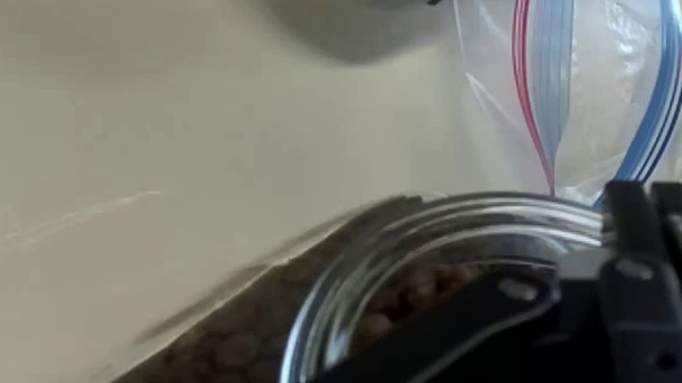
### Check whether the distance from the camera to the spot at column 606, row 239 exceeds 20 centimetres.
No.

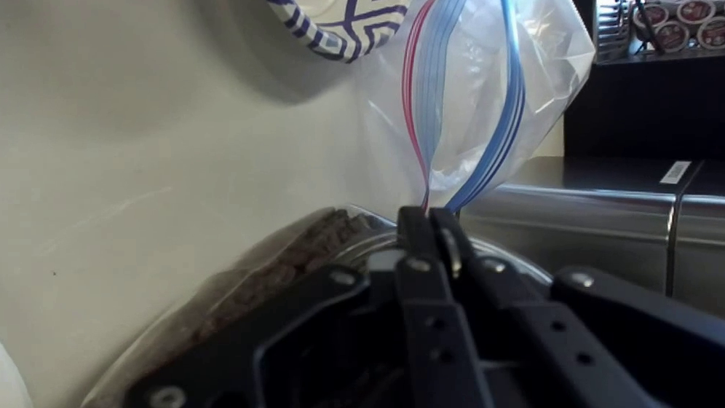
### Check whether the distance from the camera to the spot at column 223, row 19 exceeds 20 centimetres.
Yes.

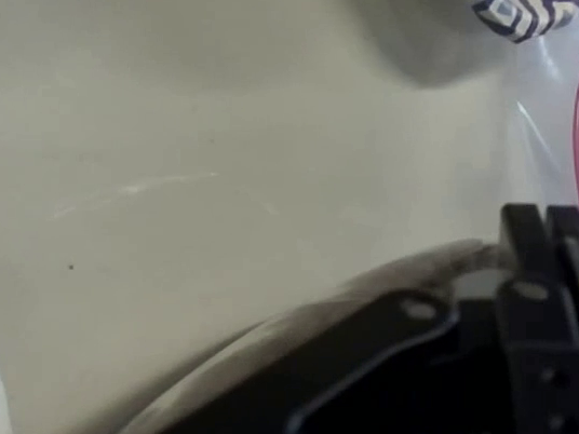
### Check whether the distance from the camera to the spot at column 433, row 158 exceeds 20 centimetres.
Yes.

